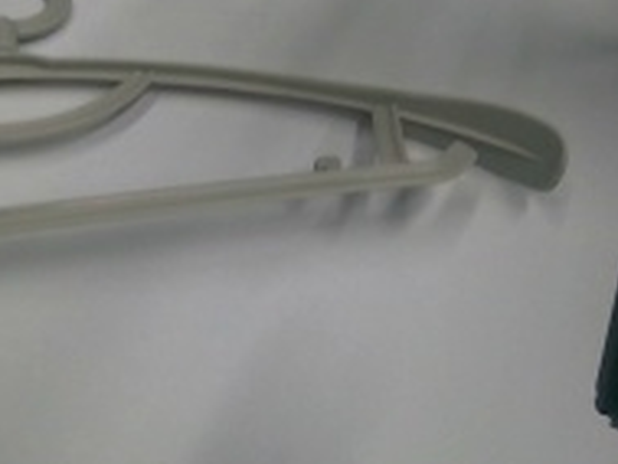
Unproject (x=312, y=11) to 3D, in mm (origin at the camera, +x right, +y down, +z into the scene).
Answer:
(1, -113, 368)

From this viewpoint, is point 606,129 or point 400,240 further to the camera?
point 606,129

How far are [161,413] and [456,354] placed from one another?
103mm

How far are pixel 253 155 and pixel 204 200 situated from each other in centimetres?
3.6

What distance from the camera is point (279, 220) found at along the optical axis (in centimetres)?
27.5

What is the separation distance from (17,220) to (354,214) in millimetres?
128

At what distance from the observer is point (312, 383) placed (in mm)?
233

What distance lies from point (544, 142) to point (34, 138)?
0.706ft

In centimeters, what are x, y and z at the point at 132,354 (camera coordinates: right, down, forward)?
(-5.7, 4.0, 22.4)

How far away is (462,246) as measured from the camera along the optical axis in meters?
0.286

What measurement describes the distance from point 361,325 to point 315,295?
0.061ft

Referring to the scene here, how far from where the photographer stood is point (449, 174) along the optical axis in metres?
0.305

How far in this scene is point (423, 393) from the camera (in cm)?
24.1

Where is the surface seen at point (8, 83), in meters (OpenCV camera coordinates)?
(-0.130, -0.064, 0.290)

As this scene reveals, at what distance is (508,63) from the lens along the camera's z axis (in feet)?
1.213

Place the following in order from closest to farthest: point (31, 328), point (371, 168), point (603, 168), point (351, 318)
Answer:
point (31, 328) → point (351, 318) → point (371, 168) → point (603, 168)

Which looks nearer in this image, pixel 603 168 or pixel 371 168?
pixel 371 168

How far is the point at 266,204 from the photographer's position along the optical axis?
0.279 meters

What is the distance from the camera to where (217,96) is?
1.027 ft

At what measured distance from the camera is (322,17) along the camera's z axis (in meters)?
0.365

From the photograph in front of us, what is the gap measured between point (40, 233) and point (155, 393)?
0.246 ft

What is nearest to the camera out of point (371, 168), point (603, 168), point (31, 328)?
point (31, 328)

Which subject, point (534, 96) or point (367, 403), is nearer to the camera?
point (367, 403)
